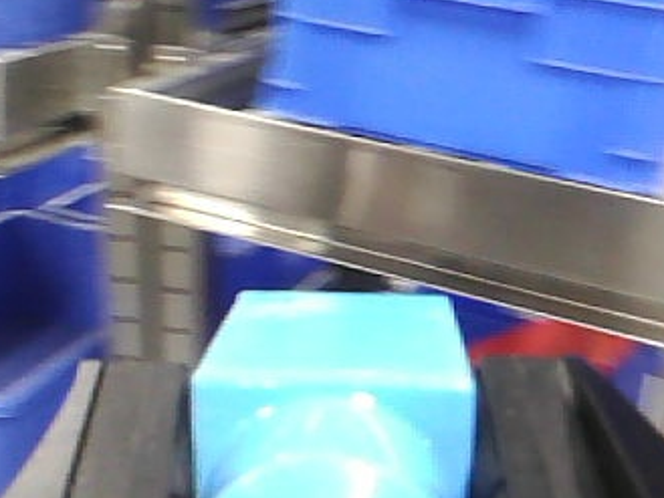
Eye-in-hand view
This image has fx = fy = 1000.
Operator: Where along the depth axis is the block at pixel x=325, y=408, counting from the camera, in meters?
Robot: About 0.106 meters from the camera.
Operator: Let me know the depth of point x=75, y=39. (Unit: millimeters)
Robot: 890 millimeters from the camera.
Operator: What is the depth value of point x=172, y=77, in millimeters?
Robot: Estimated at 808 millimeters.
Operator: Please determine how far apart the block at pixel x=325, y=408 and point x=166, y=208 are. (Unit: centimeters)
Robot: That's roughly 67.3 centimeters.
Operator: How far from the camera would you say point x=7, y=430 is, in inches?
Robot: I'd estimate 39.7 inches.
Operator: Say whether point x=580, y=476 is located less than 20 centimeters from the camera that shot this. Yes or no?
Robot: Yes
